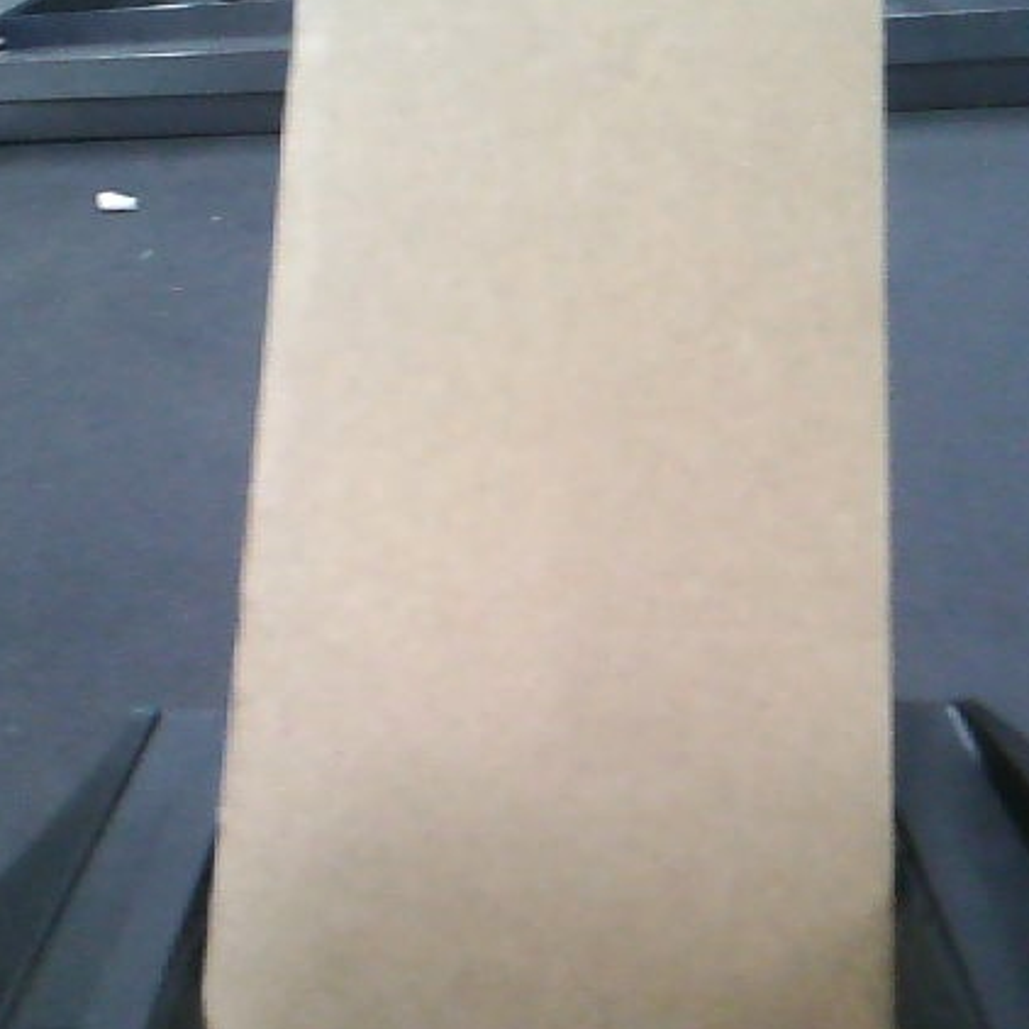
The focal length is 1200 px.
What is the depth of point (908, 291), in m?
0.773
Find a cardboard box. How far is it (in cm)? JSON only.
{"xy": [564, 452], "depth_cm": 9.3}
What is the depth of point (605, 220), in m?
0.095
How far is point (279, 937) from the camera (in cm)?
8.7
